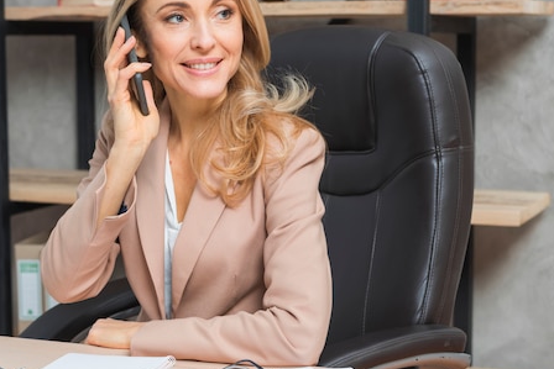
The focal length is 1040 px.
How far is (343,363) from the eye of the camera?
145 cm

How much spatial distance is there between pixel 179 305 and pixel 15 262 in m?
1.42

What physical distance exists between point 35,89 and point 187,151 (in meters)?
1.69

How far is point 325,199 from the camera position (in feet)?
6.16

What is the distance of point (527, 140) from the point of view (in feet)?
9.30

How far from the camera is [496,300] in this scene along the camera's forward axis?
294 cm

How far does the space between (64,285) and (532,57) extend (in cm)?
160

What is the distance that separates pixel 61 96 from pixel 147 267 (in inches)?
68.1

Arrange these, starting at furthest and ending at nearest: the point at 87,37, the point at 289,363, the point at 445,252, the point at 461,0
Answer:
the point at 87,37, the point at 461,0, the point at 445,252, the point at 289,363

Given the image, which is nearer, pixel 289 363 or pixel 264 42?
pixel 289 363

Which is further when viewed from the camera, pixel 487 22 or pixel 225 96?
pixel 487 22

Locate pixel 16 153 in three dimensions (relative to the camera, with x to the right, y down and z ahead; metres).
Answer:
(-0.85, -0.10, 3.36)

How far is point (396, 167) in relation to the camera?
1765mm

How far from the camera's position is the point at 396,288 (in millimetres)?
1711

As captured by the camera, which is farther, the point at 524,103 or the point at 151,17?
the point at 524,103

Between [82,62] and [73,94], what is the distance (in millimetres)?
120

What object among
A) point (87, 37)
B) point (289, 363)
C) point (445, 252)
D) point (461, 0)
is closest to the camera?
point (289, 363)

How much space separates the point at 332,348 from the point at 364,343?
0.05 m

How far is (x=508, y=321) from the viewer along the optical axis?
9.64 ft

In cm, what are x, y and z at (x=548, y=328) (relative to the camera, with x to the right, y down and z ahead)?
(75, 40, 290)

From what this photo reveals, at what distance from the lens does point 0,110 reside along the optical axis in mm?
2794

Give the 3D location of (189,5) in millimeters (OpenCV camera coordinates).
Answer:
(-138, -284, 1633)

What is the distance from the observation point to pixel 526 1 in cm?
244
